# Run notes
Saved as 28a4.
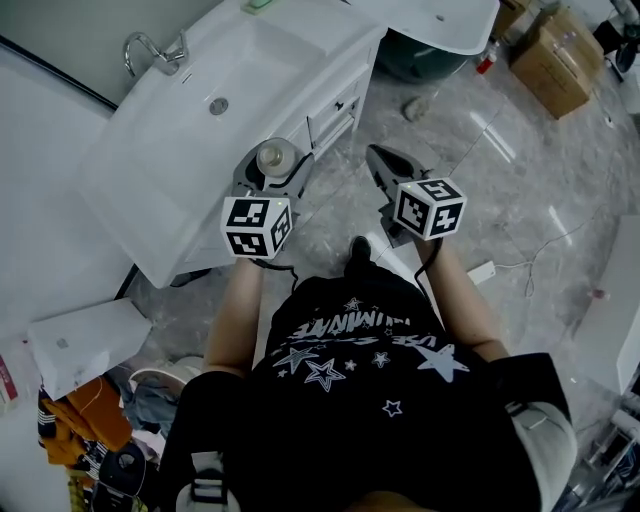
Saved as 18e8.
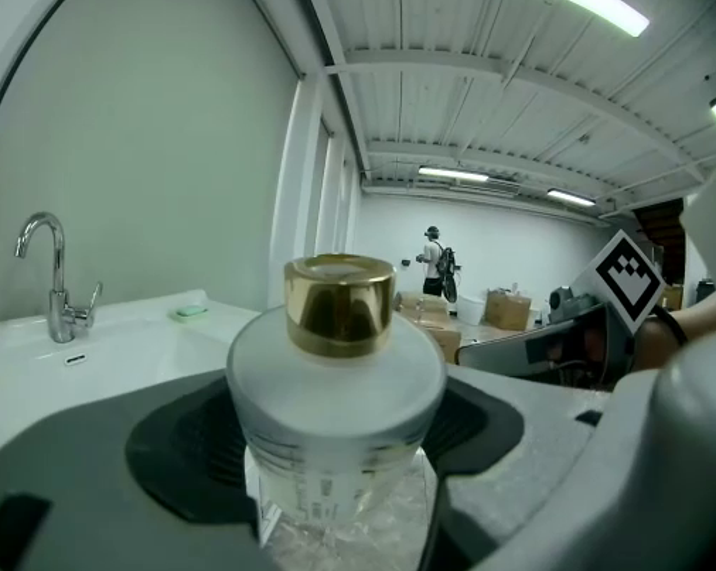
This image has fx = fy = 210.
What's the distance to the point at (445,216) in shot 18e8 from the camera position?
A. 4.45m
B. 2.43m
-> A.
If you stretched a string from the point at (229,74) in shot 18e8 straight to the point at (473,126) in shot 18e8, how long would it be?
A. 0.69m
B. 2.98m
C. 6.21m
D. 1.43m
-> B.
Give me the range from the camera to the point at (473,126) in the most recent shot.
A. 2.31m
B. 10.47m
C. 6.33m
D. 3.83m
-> A.
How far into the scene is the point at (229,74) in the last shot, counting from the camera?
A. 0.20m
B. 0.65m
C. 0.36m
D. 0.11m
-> B.
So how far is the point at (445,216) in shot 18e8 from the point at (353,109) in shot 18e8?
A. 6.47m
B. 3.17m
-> B.
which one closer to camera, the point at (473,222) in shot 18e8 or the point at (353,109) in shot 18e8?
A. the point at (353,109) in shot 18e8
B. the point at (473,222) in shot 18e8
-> A.
